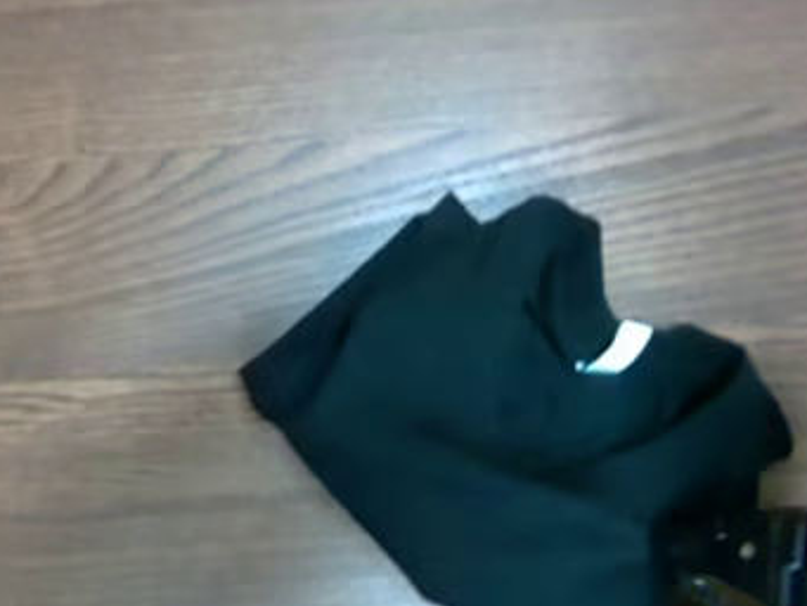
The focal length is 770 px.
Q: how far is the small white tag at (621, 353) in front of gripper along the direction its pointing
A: For the fingertips to be even with the small white tag at (621, 353), the arm must advance 28.0 centimeters.
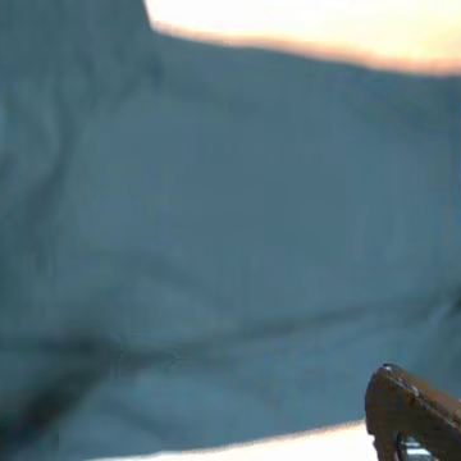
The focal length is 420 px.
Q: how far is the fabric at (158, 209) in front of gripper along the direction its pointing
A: For the fingertips to be even with the fabric at (158, 209), the arm must advance 26.9 centimeters.
